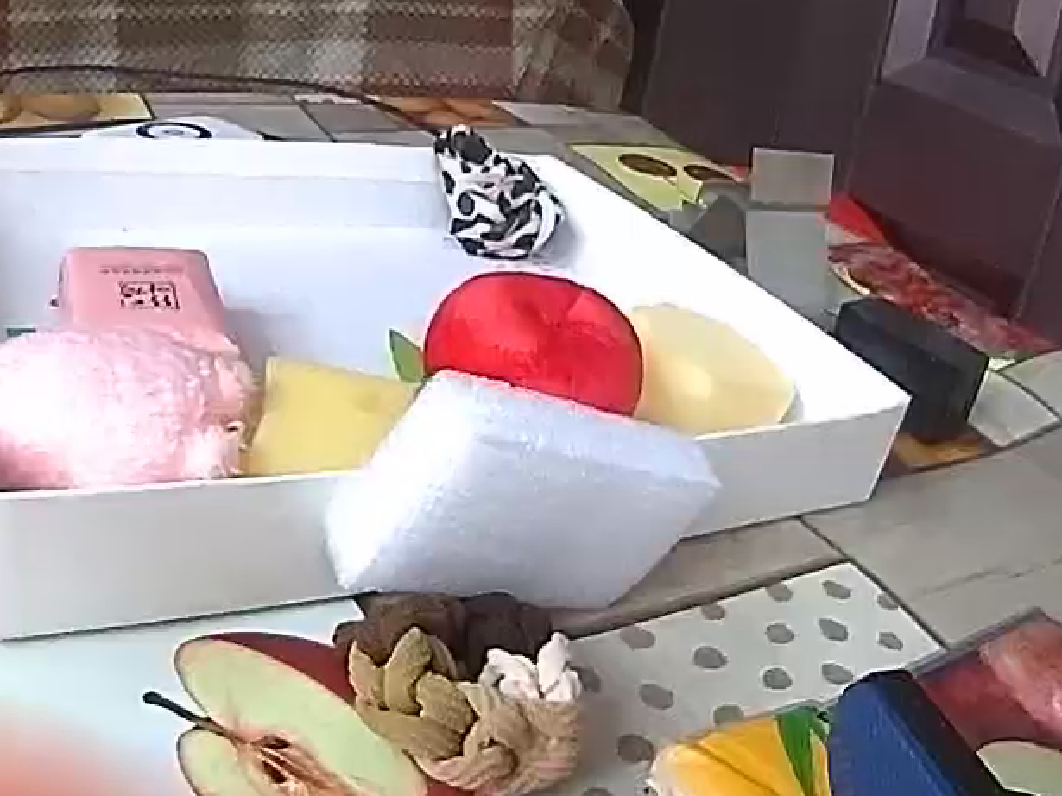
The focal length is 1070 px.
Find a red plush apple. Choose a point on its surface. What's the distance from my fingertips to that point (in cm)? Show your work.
Where the fingertips would meet: pixel (387, 667), depth ~ 13.1 cm
Red plush apple: pixel (531, 330), depth ~ 30.3 cm
Ahead = object depth - fingertip depth = 30.3 - 13.1 = 17.2 cm
Right of the fingertips ~ 4.1 cm
Down from the fingertips ~ -5.2 cm
Distance = sqrt(ahead**2 + right**2 + down**2) = sqrt(17.2**2 + 4.1**2 + (-5.2)**2) = 18.4 cm
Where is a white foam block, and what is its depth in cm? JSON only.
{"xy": [491, 486], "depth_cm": 21.9}
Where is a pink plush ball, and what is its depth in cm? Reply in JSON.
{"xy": [59, 408], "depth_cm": 24.0}
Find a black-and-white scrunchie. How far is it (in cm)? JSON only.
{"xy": [501, 213], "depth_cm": 45.5}
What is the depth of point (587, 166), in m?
0.647
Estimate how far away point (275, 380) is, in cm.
28.6
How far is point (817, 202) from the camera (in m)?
0.497
